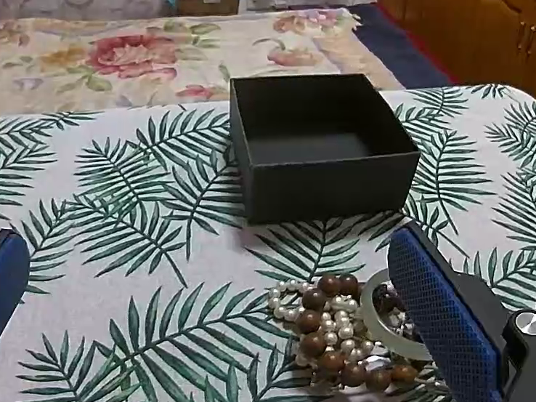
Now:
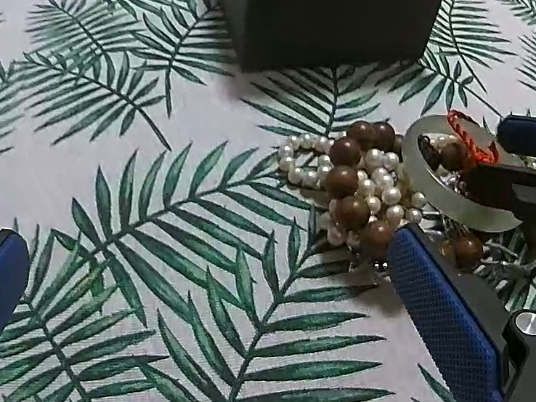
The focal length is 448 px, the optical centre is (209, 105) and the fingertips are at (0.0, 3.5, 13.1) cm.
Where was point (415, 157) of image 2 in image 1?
[368, 306]
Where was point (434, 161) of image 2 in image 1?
[389, 305]
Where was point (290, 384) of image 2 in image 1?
out of view
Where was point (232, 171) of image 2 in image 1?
[232, 306]
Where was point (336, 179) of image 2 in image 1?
[304, 320]
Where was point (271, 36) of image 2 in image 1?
[271, 199]
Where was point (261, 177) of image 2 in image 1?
[254, 311]
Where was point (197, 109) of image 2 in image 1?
[210, 255]
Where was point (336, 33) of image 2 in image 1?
[326, 194]
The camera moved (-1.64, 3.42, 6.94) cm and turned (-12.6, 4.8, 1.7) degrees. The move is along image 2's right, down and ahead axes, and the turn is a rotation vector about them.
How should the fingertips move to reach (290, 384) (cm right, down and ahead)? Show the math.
In image 1: out of view, so can't triangulate
Depth ≈ 13.7 cm
Right of the camera ≈ 2.9 cm
Down from the camera ≈ 10.1 cm
From the fingertips = (right, down, depth) − fingertips = (2.9, 10.1, 13.7) − (0.0, 3.5, 13.1) = (2.9, 6.6, 0.6) cm
Between the fingers? no
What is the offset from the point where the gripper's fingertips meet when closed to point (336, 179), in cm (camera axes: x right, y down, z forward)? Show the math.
In image 1: (304, 320)
Lens distortion: too large to triangulate
Depth ≈ 17.2 cm
Right of the camera ≈ 5.1 cm
Down from the camera ≈ 2.9 cm
From the fingertips = (right, down, depth) − fingertips = (5.1, 2.9, 17.2) − (0.0, 3.5, 13.1) = (5.1, -0.6, 4.1) cm
Between the fingers? no
